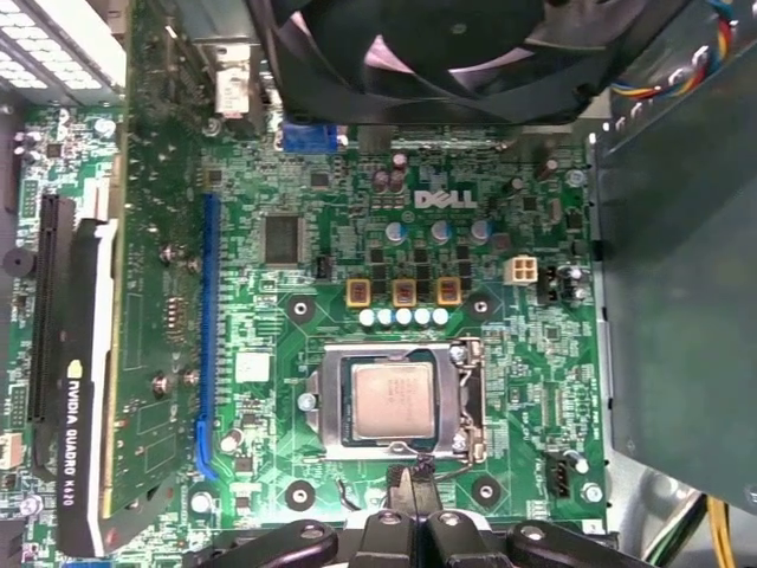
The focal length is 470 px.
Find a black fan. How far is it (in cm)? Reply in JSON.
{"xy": [451, 53], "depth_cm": 11.6}
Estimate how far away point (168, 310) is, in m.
0.15
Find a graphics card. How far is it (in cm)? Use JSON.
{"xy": [72, 366], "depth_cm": 12.1}
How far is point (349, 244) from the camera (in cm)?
19.9
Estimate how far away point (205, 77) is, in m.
0.18
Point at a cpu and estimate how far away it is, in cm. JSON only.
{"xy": [394, 399], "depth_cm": 18.7}
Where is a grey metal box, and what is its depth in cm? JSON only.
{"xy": [674, 297], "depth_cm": 16.2}
